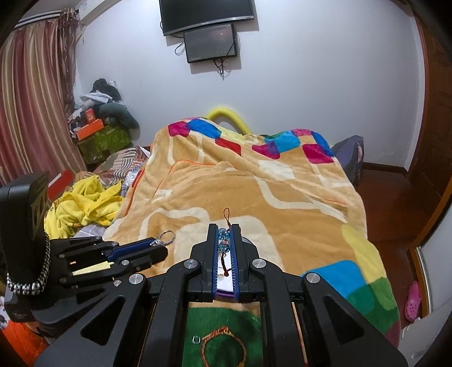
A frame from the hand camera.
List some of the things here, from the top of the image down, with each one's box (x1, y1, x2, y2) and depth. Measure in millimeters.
1. yellow foam tube: [206, 107, 252, 135]; 1390 mm
2. colorful patterned blanket: [104, 118, 399, 366]; 348 mm
3. orange box: [77, 119, 104, 141]; 1217 mm
4. dark backpack: [331, 135, 364, 186]; 1051 mm
5. brown braided bracelet: [201, 326, 247, 367]; 155 mm

